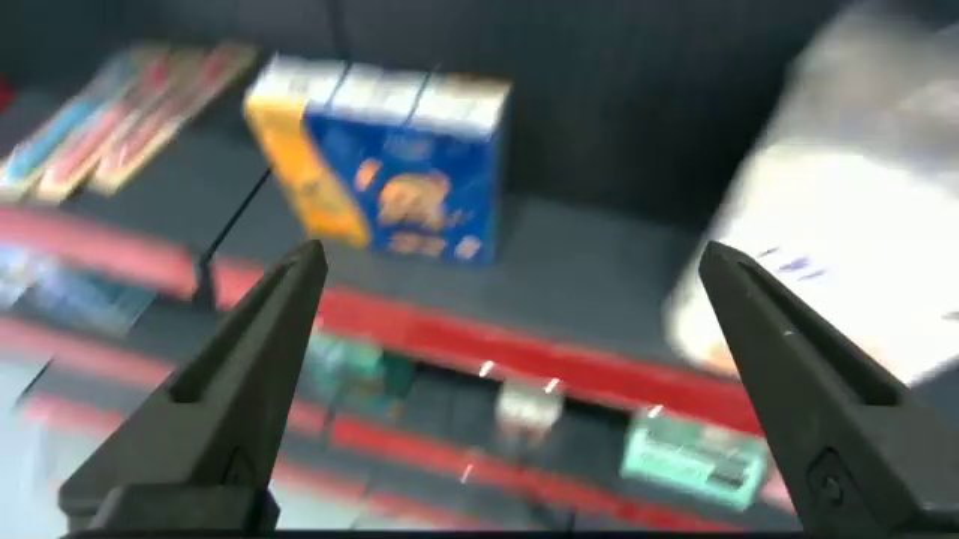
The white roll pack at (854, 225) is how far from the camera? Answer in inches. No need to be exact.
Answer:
9 inches
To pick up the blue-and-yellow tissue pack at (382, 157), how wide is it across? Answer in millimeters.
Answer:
166 millimeters
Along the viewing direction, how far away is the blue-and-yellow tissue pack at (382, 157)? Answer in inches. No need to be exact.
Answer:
13 inches
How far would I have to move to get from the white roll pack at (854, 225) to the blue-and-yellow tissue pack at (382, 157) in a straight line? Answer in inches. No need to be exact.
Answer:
10 inches
